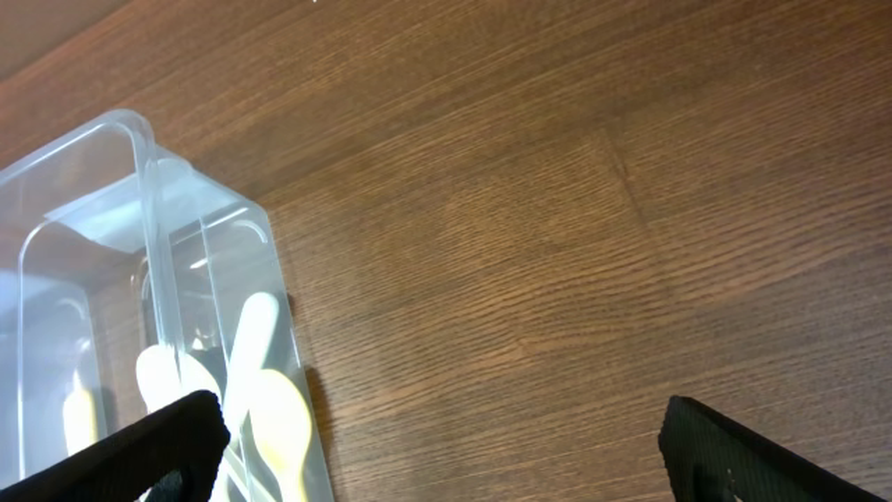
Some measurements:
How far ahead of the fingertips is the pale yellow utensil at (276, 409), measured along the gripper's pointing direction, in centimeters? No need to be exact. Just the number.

11

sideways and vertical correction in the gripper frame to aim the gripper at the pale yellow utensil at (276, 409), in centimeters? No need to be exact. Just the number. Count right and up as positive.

[-9, -10]

